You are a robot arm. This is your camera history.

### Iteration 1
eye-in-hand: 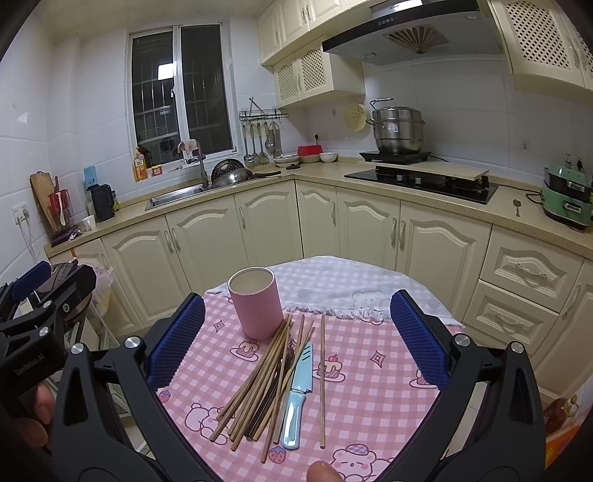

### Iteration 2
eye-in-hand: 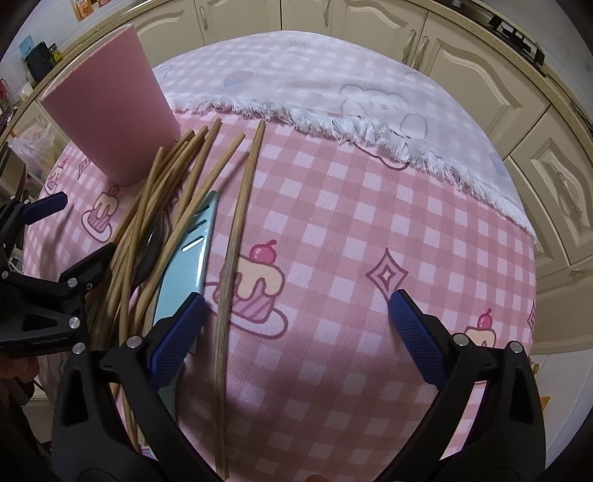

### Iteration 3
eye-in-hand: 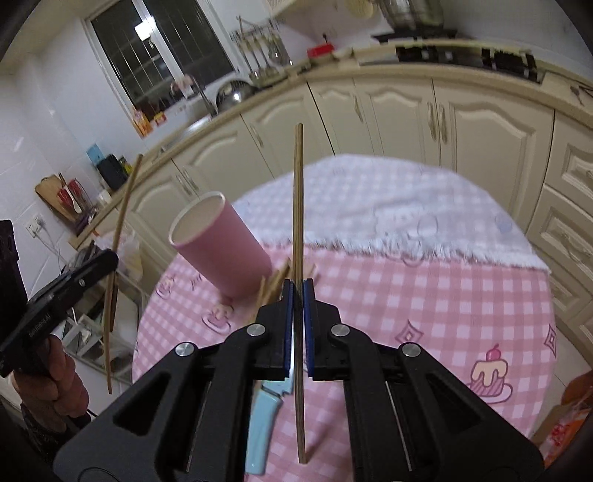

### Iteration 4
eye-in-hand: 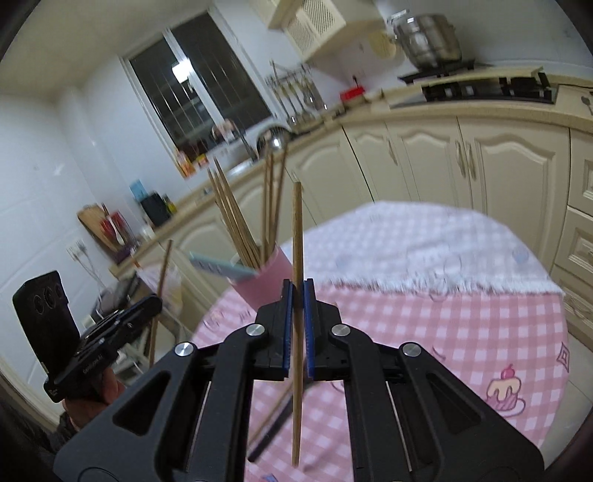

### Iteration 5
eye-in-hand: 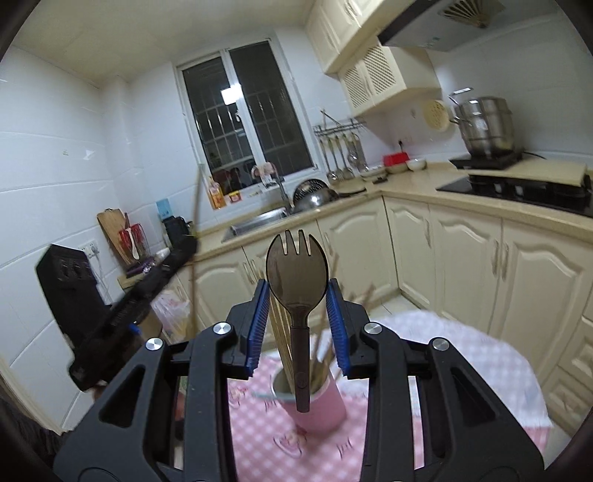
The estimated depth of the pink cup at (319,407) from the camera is 21.7 centimeters.
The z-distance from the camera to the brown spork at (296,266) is 12.3 centimeters.
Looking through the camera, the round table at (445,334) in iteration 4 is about 18.3 centimeters away.
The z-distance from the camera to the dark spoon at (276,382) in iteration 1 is 28.3 centimeters.
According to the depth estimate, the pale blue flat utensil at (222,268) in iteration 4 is 22.9 centimeters from the camera.
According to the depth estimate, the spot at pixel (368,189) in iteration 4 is 146.3 centimeters from the camera.
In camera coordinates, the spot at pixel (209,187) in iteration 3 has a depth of 117.8 centimeters.
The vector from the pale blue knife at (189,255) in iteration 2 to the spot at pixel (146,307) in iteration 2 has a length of 4.3 centimeters.
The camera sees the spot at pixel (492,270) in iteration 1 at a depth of 58.2 centimeters.
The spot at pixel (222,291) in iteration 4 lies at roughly 138.1 centimeters from the camera.
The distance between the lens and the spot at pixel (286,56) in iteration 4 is 149.5 centimeters.
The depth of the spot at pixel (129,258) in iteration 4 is 112.0 centimeters.
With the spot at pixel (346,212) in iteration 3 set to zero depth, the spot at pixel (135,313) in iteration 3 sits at 56.6 centimeters.
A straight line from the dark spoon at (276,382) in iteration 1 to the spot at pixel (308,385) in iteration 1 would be 4.8 centimeters long.
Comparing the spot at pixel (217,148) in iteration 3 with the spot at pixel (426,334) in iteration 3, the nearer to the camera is the spot at pixel (426,334) in iteration 3.
